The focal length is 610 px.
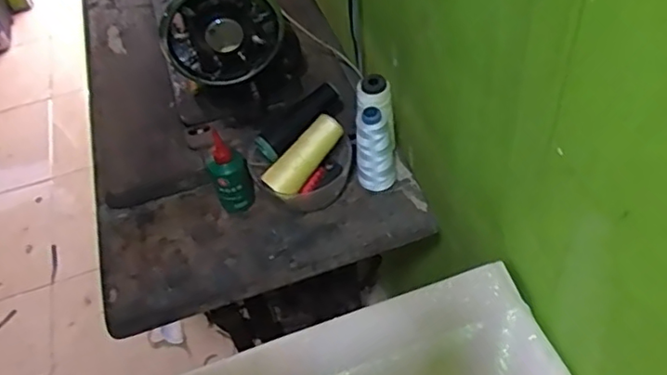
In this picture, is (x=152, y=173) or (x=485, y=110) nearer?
(x=485, y=110)

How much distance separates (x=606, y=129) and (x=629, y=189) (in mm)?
44

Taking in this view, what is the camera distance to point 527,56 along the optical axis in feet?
1.55

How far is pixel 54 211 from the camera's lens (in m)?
1.73

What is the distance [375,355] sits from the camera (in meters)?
0.60

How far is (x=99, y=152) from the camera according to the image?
0.82 metres

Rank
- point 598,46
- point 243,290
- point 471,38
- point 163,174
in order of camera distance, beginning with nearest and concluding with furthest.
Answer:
point 598,46 → point 471,38 → point 243,290 → point 163,174

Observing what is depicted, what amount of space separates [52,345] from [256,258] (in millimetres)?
986

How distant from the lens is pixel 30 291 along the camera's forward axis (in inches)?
60.69

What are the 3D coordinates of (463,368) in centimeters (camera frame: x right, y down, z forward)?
(12.3, 17.2, 57.8)

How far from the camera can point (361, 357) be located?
59.6 cm

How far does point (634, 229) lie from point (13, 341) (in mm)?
1466

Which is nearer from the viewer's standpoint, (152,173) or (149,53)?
(152,173)

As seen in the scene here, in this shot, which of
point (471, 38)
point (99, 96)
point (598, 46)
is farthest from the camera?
point (99, 96)

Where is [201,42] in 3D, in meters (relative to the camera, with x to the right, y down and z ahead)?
(-0.153, -0.168, 0.702)

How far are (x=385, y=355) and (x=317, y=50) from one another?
479 mm

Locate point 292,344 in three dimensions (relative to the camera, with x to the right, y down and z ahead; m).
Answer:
(-0.041, 0.156, 0.606)

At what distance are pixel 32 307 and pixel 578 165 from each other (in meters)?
1.44

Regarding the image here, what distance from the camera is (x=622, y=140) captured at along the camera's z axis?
1.293 feet

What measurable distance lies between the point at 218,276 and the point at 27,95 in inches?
63.55

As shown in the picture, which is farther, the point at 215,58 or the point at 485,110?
the point at 215,58

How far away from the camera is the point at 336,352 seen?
600mm

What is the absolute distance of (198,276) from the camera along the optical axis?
68.1 cm
